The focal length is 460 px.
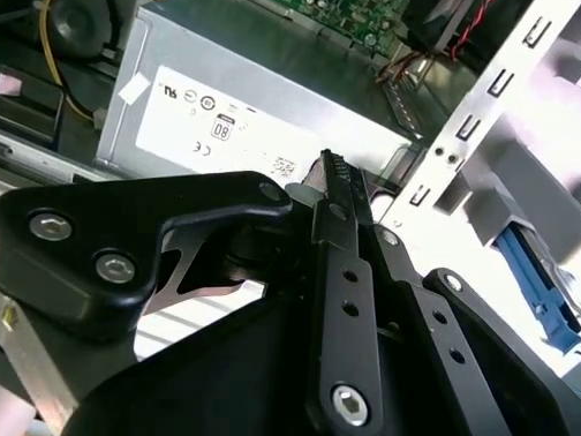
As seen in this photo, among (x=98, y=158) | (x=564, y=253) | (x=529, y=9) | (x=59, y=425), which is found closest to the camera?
(x=59, y=425)

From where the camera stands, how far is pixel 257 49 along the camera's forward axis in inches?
8.58

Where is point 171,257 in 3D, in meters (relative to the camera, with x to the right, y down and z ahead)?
(-0.025, 0.008, 0.097)

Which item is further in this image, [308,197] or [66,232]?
[308,197]

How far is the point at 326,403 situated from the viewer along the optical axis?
0.06 m

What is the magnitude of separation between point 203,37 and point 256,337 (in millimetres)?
152

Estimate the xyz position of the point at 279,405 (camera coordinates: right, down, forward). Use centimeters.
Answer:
(-0.2, 2.8, 6.8)

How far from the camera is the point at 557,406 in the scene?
0.08 m

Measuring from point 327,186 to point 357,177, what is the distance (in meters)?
0.02

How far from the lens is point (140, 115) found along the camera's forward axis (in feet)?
0.69

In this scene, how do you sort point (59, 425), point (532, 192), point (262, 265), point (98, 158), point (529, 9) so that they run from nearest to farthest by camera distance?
point (59, 425)
point (262, 265)
point (529, 9)
point (98, 158)
point (532, 192)

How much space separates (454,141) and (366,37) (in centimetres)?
15.5

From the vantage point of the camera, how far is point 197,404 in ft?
0.20

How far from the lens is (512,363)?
0.309 ft

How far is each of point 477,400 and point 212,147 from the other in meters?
0.17

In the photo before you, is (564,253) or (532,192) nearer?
(564,253)

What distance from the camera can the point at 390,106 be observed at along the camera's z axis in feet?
0.81

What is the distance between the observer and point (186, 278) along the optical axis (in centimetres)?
10.5

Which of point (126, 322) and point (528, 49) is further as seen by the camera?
point (528, 49)

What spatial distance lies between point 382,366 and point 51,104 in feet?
0.66

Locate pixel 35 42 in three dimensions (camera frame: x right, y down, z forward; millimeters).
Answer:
(-187, -129, 335)

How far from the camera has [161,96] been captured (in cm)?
20.5

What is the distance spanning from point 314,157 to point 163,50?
3.21 inches
